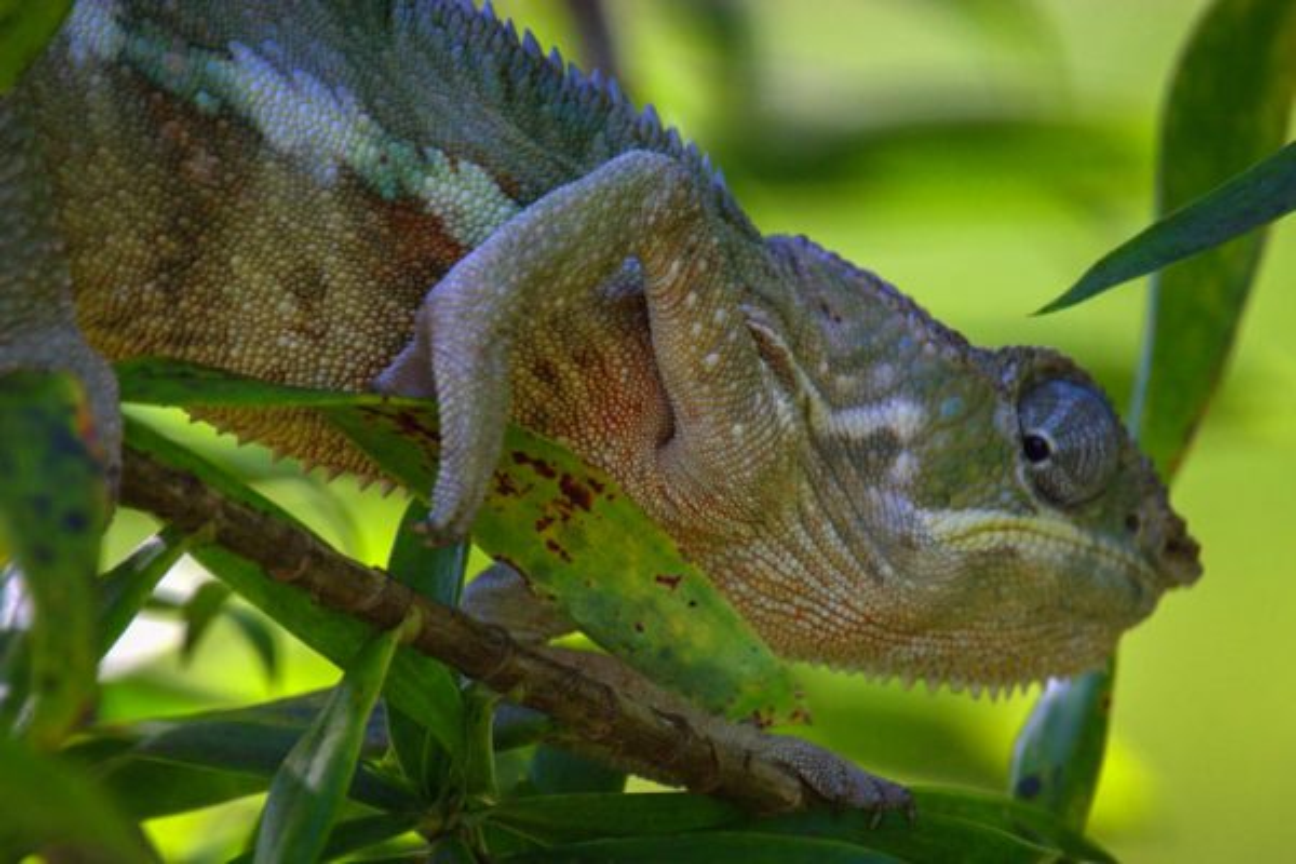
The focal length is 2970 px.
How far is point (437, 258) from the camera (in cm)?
37.0
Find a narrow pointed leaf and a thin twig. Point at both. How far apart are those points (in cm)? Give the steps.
Narrow pointed leaf: at (545, 536), depth ≈ 34.1 cm
Thin twig: at (484, 649), depth ≈ 31.8 cm
Gap in the image plane ≈ 1.3 cm
Depth gap = 34.1 - 31.8 = 2.3 cm
Distance = √(gap in the image plane² + depth gap²) = √(1.3² + 2.3²) = 2.6 cm
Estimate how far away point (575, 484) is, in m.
0.339
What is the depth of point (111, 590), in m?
0.307
